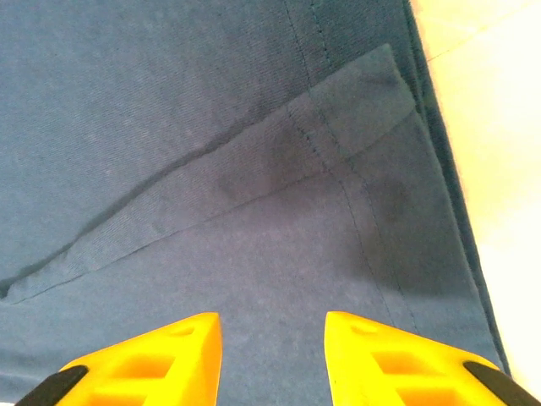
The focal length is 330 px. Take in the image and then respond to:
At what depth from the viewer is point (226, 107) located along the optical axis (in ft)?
0.340

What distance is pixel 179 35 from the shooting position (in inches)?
3.92

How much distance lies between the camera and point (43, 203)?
15.9cm

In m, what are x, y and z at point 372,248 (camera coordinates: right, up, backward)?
(0.033, -0.014, -0.104)

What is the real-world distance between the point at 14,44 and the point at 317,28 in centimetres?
11.7

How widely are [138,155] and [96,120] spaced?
0.068ft

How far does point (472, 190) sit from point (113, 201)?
13.0cm

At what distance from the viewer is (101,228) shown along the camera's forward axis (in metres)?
0.150

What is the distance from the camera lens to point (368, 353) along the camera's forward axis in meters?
0.067

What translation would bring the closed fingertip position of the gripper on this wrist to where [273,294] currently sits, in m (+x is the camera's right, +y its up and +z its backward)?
(0.001, 0.000, -0.035)

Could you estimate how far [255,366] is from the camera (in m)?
0.150

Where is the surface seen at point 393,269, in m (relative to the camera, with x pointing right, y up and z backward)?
(0.040, -0.021, -0.105)

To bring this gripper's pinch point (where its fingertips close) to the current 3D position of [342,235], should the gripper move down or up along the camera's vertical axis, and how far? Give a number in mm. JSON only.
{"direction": "up", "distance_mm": 25}

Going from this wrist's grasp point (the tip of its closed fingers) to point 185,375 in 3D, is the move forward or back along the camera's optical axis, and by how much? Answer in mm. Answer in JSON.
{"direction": "back", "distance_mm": 32}

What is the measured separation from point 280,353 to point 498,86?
4.75 inches

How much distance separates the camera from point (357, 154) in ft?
0.309

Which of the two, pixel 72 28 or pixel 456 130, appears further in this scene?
pixel 72 28

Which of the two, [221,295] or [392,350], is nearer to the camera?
[392,350]

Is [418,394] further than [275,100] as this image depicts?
No

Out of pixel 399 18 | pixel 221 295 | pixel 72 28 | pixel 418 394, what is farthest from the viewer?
pixel 221 295

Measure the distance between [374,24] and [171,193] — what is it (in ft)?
0.285

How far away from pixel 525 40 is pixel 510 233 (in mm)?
47

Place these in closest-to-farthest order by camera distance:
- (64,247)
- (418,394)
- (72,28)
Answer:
1. (418,394)
2. (72,28)
3. (64,247)

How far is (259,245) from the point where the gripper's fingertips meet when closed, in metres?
0.035

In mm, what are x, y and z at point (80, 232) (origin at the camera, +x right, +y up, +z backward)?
(-89, -13, -157)

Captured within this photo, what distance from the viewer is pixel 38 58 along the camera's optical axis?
0.406 ft

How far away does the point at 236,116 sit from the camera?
10.4 cm
